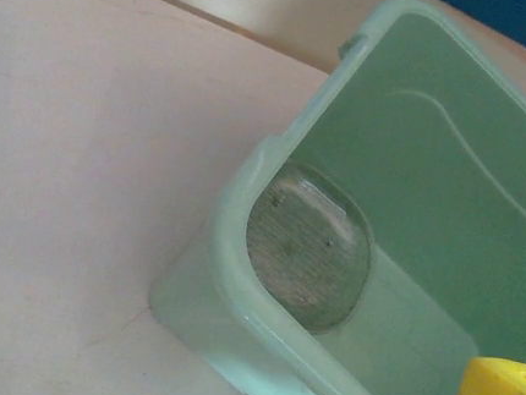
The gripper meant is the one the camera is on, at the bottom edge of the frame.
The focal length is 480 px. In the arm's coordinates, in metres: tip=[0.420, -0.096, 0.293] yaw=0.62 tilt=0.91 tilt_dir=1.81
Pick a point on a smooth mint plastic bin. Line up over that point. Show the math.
Smooth mint plastic bin: pixel (480, 203)
Going straight down, the gripper lands at: (48, 392)
Error right in the picture ≈ 0.310 m
Error up in the picture ≈ 0.140 m
Picture right, in the arm's axes = (cos(yaw), sin(yaw)) = (cos(0.62), sin(0.62)) = (0.814, 0.581)
Picture up, in the arm's axes = (-sin(yaw), cos(yaw)) = (-0.581, 0.814)
Move = error right × picture right + error up × picture up = 0.310 × (0.814, 0.581) + 0.140 × (-0.581, 0.814) = (0.171, 0.294) m
Goal = tip + move = (0.420, -0.096) + (0.171, 0.294) = (0.591, 0.198) m
Distance to move = √(0.171² + 0.294²) = 0.340 m
Lined up already (within 0.02 m)? 0.340 ≥ 0.02, so no
